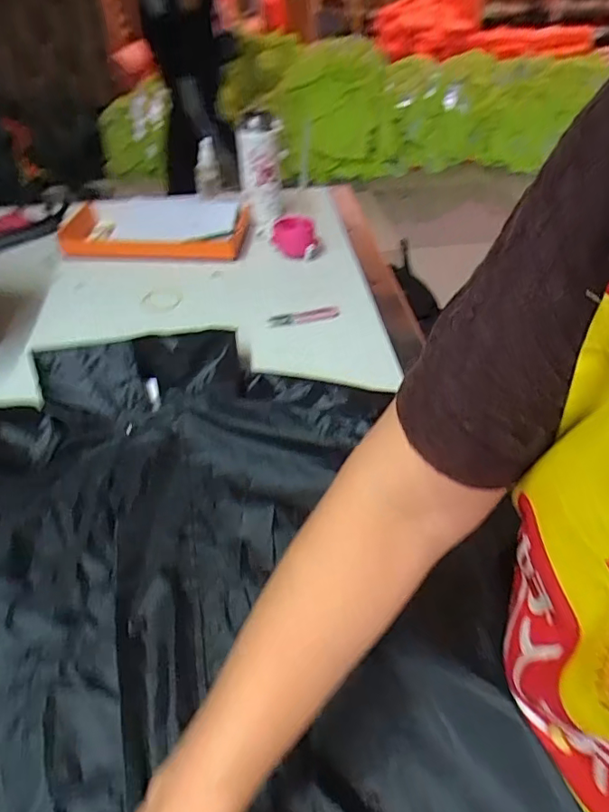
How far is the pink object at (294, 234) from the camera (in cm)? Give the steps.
Endpoints: (270, 239), (318, 239)
Physical size ≈ 8.4 cm
Apparent size = 318 − 270 = 48 px
Focal length ≈ 530 px
Depth = focal length × physical size ÷ apparent size = 530 × 8.4 ÷ 48 = 92.8 cm
